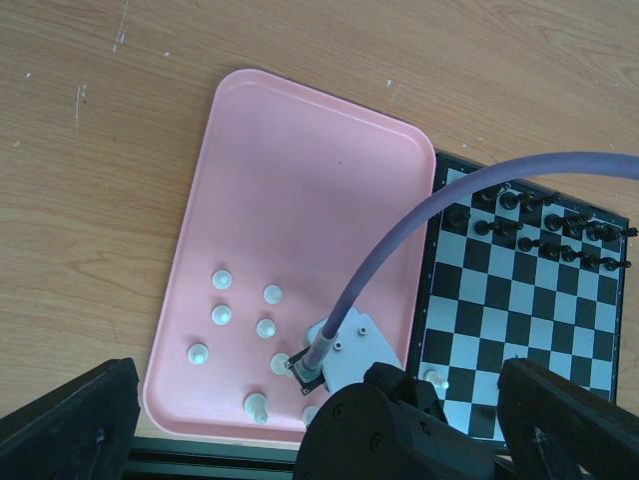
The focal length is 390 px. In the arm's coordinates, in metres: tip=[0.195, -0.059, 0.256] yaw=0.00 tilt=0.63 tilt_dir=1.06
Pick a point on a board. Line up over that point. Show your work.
Board: at (495, 302)
Where the gripper would land: (222, 313)
Gap right in the picture ≈ 0.271 m
Gap up in the picture ≈ 0.003 m
Picture right, in the arm's axes = (cos(yaw), sin(yaw)) = (cos(0.00), sin(0.00)) = (1.000, 0.000)
Picture up, in the arm's axes = (-sin(yaw), cos(yaw)) = (0.000, 1.000)
Move = gap right × picture right + gap up × picture up = 0.271 × (1.000, 0.000) + 0.003 × (0.000, 1.000) = (0.271, 0.003) m
Goal = tip + move = (0.195, -0.059) + (0.271, 0.003) = (0.466, -0.056) m
Distance to move = √(0.271² + 0.003²) = 0.271 m
Lined up before the move (within 0.02 m)? 0.271 ≥ 0.02, so no
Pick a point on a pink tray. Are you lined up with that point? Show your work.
Pink tray: at (307, 174)
Where the gripper would land: (222, 313)
Gap right in the picture ≈ 0.073 m
Gap up in the picture ≈ 0.122 m
Picture right, in the arm's axes = (cos(yaw), sin(yaw)) = (cos(0.00), sin(0.00)) = (1.000, 0.000)
Picture up, in the arm's axes = (-sin(yaw), cos(yaw)) = (0.000, 1.000)
Move = gap right × picture right + gap up × picture up = 0.073 × (1.000, 0.000) + 0.122 × (0.000, 1.000) = (0.073, 0.122) m
Goal = tip + move = (0.195, -0.059) + (0.073, 0.122) = (0.268, 0.063) m
Distance to move = √(0.073² + 0.122²) = 0.142 m
Lined up (within 0.02 m)? 0.142 ≥ 0.02, so no
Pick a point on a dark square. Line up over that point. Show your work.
Dark square: at (446, 280)
Where the gripper would land: (222, 313)
Gap right in the picture ≈ 0.212 m
Gap up in the picture ≈ 0.026 m
Picture right, in the arm's axes = (cos(yaw), sin(yaw)) = (cos(0.00), sin(0.00)) = (1.000, 0.000)
Picture up, in the arm's axes = (-sin(yaw), cos(yaw)) = (0.000, 1.000)
Move = gap right × picture right + gap up × picture up = 0.212 × (1.000, 0.000) + 0.026 × (0.000, 1.000) = (0.212, 0.026) m
Goal = tip + move = (0.195, -0.059) + (0.212, 0.026) = (0.407, -0.033) m
Distance to move = √(0.212² + 0.026²) = 0.214 m
Lined up before the move (within 0.02 m)? 0.214 ≥ 0.02, so no
